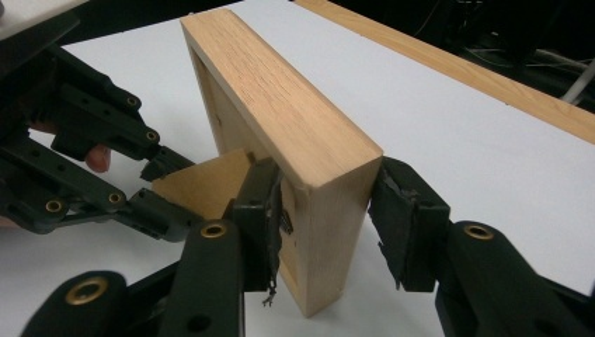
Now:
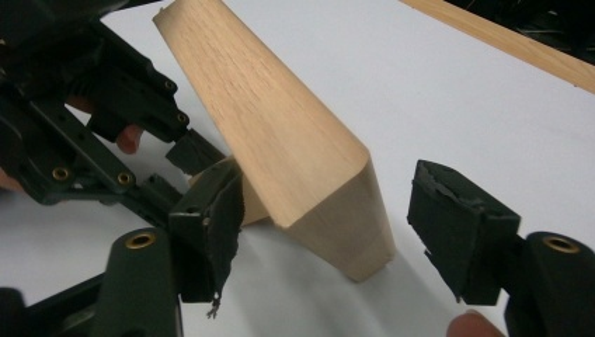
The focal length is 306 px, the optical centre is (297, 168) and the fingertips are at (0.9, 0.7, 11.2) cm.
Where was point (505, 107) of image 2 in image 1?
[447, 126]
